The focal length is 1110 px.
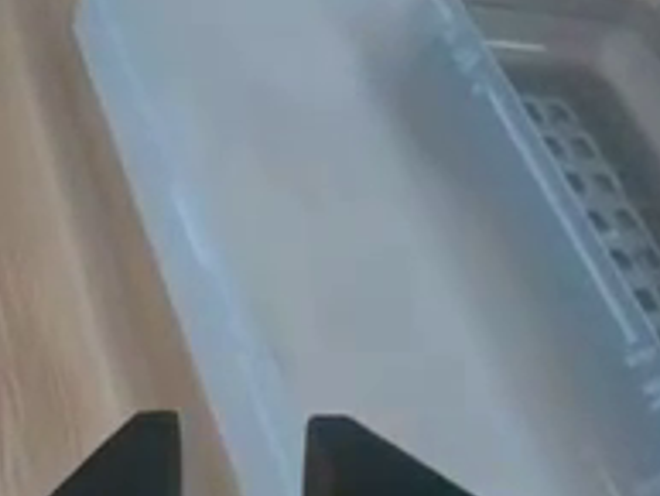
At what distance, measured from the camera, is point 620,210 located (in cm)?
43.6

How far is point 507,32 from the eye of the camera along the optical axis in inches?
17.42

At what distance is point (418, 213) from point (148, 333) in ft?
0.38

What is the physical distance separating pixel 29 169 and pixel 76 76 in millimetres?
44

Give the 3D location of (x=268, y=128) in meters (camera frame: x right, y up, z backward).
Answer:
(-0.021, 0.038, -0.361)

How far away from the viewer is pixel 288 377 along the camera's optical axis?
1.004 ft

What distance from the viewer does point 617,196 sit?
44.1 centimetres

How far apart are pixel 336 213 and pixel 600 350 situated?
0.285 ft

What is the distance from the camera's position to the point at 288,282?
12.87 inches

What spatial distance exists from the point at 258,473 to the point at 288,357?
0.05 metres

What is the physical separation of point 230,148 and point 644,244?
0.17 m

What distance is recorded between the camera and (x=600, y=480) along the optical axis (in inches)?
13.41

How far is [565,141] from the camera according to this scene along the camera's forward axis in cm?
44.4

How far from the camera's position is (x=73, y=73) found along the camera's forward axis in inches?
13.03

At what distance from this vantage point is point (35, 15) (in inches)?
13.30

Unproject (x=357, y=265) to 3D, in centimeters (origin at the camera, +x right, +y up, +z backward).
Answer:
(0.7, -0.5, -34.5)

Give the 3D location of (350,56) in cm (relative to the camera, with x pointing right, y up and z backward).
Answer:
(0.6, 6.4, -38.3)
